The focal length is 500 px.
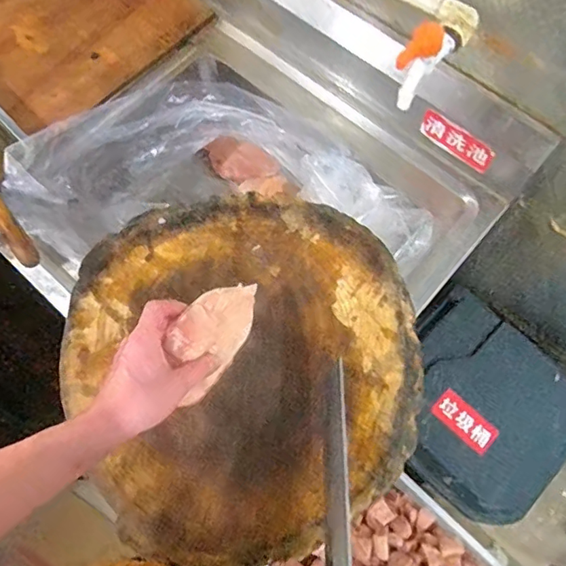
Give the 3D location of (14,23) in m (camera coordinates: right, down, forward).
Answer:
(-0.450, -0.435, 0.838)

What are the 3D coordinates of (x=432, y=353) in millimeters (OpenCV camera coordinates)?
(306, 144, 1025)

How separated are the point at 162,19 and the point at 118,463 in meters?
0.712

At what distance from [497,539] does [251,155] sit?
113.7cm

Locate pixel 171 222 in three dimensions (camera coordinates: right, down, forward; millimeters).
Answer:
(-146, -79, 654)

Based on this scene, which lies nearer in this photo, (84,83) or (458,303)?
(84,83)

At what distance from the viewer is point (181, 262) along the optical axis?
634 millimetres

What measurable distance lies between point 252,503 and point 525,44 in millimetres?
599

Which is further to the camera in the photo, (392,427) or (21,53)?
(21,53)

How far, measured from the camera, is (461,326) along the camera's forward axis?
1.011m

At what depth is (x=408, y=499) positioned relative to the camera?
126.6 cm

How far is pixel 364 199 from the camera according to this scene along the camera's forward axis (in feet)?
2.534

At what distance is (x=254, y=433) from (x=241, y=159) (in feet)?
1.939

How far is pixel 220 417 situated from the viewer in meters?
0.572

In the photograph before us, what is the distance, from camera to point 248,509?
0.534 meters

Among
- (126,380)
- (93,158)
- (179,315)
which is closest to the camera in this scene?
(126,380)

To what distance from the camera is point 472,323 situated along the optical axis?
100.7cm

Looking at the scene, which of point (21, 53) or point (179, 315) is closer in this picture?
point (179, 315)

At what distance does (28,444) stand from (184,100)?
0.632 meters

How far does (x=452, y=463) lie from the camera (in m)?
0.955

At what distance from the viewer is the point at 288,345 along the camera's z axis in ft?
1.973

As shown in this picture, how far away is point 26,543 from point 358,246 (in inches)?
39.21

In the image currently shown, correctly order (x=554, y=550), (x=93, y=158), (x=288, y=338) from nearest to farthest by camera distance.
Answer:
(x=288, y=338), (x=93, y=158), (x=554, y=550)
